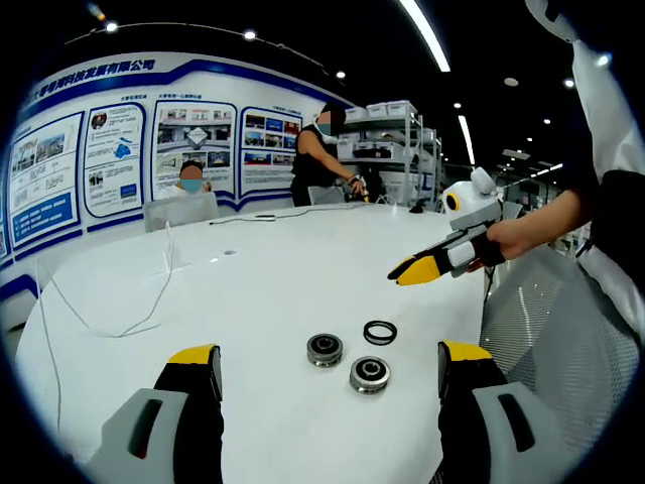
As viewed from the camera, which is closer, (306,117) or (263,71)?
(263,71)

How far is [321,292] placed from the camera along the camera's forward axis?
37.7 cm

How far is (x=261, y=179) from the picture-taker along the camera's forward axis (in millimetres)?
2321

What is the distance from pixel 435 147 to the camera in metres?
2.76

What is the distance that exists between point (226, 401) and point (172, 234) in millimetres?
826

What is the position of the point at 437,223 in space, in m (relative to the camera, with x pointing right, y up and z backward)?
(0.631, 0.136, -1.098)

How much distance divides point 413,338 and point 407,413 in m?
0.12

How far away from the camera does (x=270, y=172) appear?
7.814ft

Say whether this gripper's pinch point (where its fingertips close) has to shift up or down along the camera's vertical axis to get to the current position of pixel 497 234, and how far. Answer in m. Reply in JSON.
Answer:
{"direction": "up", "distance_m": 0.075}

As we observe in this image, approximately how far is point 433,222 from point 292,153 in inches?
80.44

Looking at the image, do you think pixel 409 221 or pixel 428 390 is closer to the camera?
pixel 428 390

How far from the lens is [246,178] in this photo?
7.152 ft

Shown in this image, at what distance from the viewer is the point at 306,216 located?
111.2 centimetres

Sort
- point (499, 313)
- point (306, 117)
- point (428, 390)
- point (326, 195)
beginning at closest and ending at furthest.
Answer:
1. point (428, 390)
2. point (499, 313)
3. point (326, 195)
4. point (306, 117)

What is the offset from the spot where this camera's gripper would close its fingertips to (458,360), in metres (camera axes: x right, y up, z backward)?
(0.057, 0.006, 0.041)

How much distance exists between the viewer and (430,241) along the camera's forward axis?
717mm

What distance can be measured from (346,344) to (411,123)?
258.3cm

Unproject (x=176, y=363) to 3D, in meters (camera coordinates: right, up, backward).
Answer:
(-0.069, -0.053, -0.069)

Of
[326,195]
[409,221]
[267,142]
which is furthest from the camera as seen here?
[267,142]

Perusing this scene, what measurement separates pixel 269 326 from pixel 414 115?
280.5 cm

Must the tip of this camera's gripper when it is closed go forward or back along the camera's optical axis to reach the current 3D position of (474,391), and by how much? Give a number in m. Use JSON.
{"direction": "back", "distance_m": 0.065}

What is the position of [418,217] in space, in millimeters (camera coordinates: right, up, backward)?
(573, 187, -1244)

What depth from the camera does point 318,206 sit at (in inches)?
58.00

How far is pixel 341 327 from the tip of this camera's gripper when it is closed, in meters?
0.18

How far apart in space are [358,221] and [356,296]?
686mm

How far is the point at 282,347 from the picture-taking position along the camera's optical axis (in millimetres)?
242
